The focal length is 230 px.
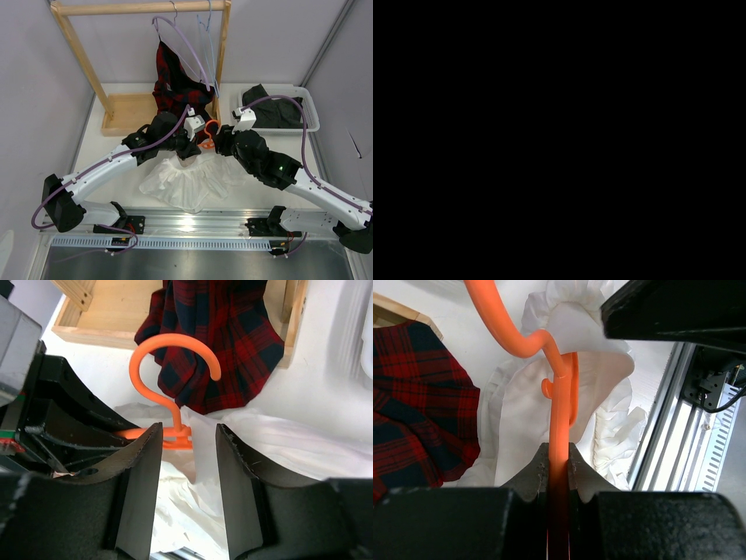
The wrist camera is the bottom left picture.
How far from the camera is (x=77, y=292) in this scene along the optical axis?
0.58 meters

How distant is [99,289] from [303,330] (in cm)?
54.7

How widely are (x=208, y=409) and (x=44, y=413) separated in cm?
33.2

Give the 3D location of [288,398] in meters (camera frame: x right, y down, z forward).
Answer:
(0.177, -0.042, 0.407)

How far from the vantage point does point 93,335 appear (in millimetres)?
520

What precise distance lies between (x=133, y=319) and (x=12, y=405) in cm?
50.2

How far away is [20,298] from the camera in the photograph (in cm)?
62.0

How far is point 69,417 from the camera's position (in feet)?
0.51

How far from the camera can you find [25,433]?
0.431ft

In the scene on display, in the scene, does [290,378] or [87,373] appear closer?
[290,378]

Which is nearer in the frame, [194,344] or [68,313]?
[194,344]

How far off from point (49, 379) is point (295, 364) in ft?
1.32

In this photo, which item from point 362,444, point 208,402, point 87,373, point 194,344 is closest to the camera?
point 194,344

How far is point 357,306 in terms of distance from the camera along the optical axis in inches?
16.33

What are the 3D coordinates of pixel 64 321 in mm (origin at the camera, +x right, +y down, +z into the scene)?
(-322, -257, 583)

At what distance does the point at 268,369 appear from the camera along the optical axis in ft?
1.29

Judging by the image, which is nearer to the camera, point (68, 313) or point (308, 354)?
point (308, 354)

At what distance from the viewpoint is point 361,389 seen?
376 mm

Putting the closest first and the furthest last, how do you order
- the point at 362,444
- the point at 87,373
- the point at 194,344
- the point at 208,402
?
the point at 194,344 < the point at 362,444 < the point at 208,402 < the point at 87,373

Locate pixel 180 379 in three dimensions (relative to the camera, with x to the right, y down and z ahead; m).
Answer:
(-0.017, -0.078, 0.428)

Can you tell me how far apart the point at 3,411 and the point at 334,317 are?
1.688 ft

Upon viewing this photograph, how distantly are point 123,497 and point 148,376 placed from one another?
45.8 centimetres

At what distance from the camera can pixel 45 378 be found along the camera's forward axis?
0.470 feet
